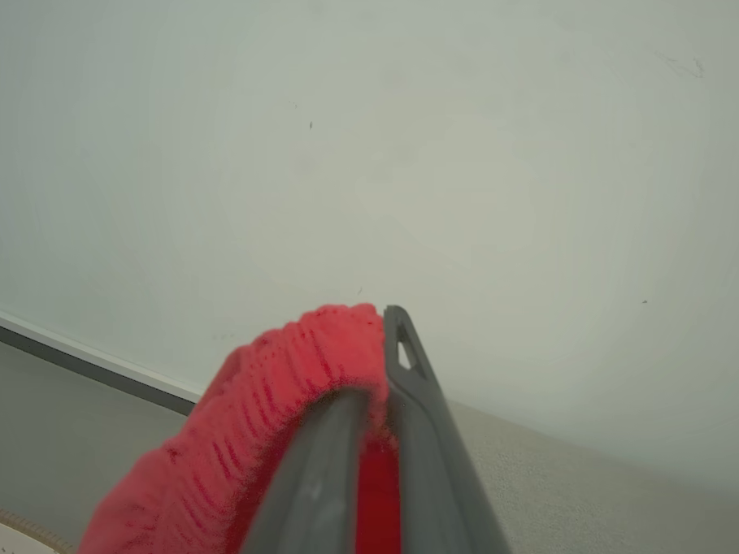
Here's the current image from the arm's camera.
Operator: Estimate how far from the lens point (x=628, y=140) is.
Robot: 49.4 cm
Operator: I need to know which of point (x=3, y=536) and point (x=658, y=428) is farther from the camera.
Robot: point (x=658, y=428)
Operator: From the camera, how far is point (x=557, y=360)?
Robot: 60.3 cm
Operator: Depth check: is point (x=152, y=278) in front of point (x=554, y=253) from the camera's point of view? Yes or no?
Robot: no
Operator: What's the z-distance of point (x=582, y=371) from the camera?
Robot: 60.0 cm
